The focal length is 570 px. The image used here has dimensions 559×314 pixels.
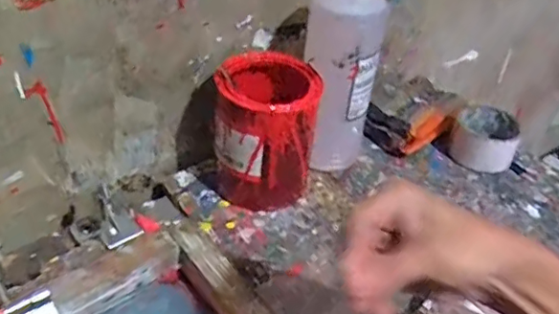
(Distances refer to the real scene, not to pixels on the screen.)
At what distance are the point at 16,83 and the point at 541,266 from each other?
1.452ft

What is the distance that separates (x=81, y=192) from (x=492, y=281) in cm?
42.5

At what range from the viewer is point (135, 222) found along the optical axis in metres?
0.55

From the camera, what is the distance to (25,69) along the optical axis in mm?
502

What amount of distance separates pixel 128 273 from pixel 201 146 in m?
0.20

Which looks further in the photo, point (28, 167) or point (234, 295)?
point (28, 167)

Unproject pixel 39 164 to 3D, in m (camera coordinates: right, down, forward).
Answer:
(-0.236, 0.007, 0.564)

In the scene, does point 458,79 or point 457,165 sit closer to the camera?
point 457,165

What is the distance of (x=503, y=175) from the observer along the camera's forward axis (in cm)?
70.8

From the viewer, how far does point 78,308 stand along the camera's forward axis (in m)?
0.48

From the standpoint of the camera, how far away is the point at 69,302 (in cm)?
48.1

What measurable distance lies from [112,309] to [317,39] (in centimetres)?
33.7

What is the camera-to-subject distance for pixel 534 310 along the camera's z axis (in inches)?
14.58

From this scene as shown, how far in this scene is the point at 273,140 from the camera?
1.862 ft

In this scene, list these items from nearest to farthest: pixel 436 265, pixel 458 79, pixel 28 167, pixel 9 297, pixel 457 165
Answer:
pixel 436 265 → pixel 9 297 → pixel 28 167 → pixel 457 165 → pixel 458 79

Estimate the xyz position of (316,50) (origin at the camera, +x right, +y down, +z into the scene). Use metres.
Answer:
(0.040, -0.115, 0.615)

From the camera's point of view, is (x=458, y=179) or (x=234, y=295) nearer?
(x=234, y=295)

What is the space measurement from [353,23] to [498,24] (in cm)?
44.8

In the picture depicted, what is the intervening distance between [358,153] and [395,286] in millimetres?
371

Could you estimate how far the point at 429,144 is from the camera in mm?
752

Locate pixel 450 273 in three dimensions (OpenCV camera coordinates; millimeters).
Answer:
(104, 70, 347)

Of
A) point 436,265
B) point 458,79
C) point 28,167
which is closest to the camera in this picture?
point 436,265

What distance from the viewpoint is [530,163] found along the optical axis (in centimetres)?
72.3
